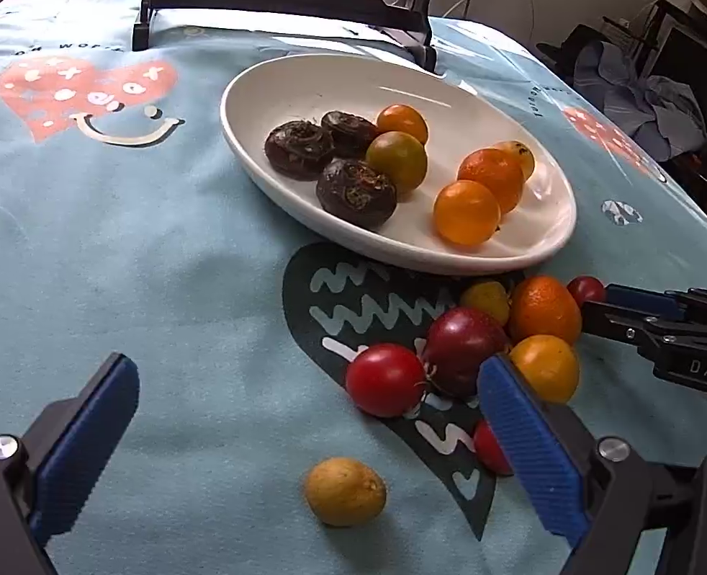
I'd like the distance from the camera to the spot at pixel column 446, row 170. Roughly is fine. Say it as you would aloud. Thirty-two centimetres
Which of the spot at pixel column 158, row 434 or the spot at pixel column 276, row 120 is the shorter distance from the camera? The spot at pixel column 158, row 434
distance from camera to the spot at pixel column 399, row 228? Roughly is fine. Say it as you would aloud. Twenty-six centimetres
